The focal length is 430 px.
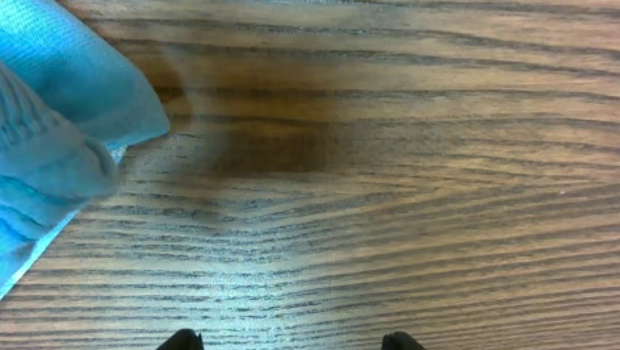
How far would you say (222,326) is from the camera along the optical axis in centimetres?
12.7

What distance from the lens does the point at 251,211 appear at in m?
0.117

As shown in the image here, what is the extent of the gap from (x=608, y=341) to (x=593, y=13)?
106 millimetres

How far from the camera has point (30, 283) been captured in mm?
116

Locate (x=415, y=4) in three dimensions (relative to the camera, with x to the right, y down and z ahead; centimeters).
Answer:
(2.6, -4.1, 10.7)

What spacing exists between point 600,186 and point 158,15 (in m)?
0.130

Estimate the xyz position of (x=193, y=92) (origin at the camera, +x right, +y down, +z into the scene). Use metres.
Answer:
(-0.029, -0.020, 0.107)

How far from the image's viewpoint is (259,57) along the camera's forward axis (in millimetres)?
106

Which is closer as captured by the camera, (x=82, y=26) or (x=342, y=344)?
(x=82, y=26)

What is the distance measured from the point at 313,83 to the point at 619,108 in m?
0.085

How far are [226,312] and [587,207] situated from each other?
112mm

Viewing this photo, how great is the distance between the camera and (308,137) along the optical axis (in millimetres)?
113

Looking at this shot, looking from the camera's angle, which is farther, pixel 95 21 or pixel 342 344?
pixel 342 344

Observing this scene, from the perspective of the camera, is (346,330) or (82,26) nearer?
(82,26)

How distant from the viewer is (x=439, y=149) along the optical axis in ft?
0.388

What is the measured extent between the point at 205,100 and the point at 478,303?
0.103 meters

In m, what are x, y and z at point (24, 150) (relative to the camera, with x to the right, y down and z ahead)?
(-0.053, -0.005, 0.077)

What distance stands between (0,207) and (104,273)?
0.157 feet

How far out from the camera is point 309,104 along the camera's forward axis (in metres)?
0.111

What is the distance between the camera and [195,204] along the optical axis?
4.53 inches

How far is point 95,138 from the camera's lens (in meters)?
0.094
